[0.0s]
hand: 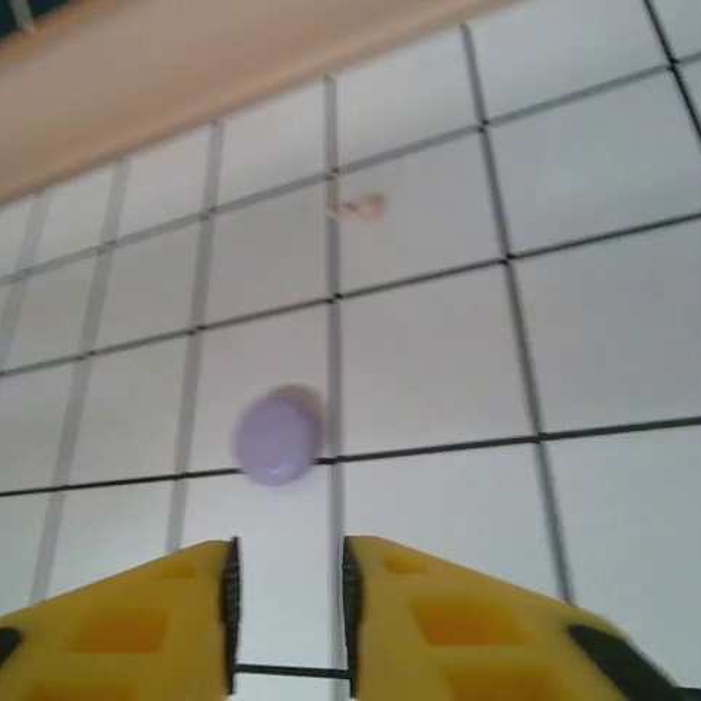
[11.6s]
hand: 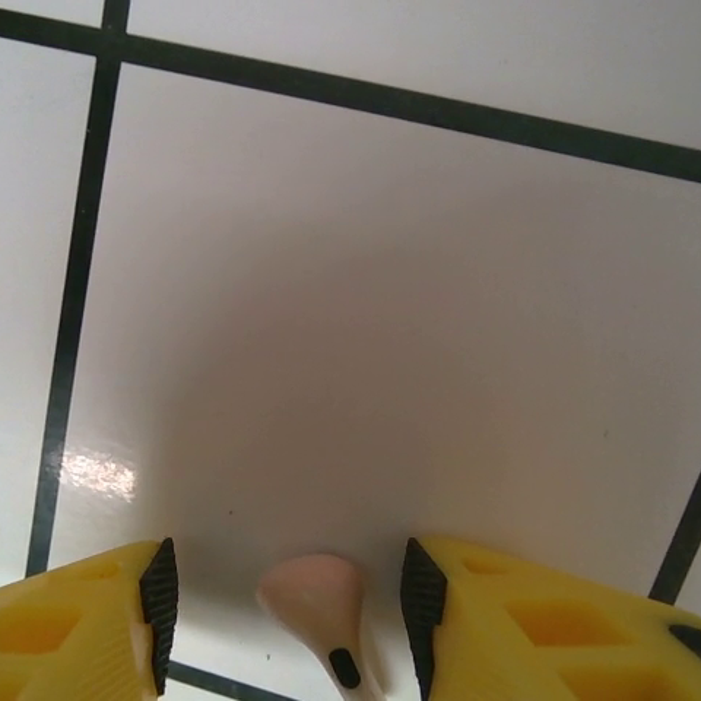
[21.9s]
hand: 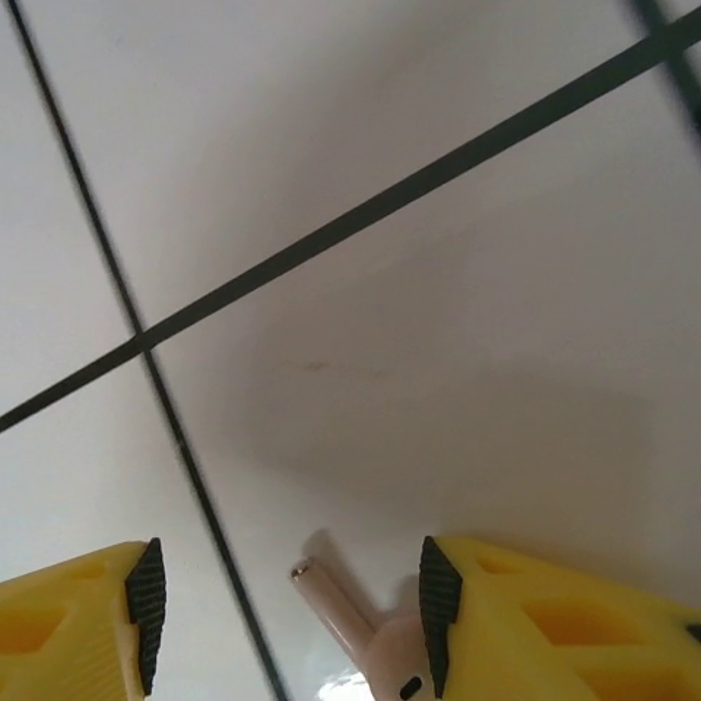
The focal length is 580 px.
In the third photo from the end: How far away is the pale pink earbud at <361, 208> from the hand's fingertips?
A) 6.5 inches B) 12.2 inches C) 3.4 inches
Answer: B
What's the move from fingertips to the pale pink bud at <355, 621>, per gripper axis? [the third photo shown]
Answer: 0.5 inches right, 0.7 inches down, 0.1 inches forward.
